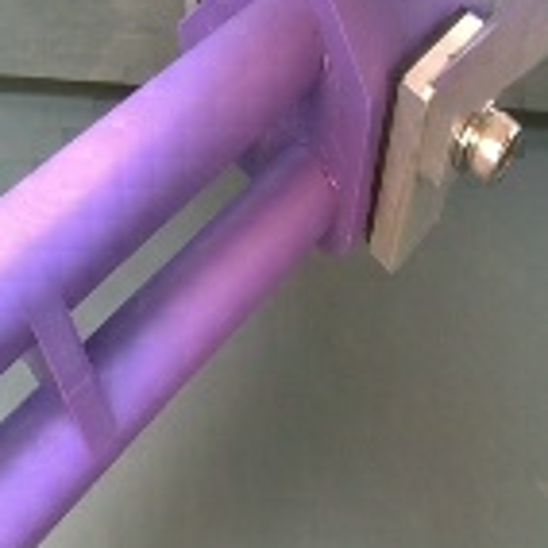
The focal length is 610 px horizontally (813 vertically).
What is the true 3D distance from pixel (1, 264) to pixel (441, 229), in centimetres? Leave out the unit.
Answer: 18.8
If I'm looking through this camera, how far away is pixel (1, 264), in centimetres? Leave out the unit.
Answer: 8.7
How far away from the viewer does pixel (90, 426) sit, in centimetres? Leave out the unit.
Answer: 10.4
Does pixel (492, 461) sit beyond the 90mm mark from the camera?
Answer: Yes
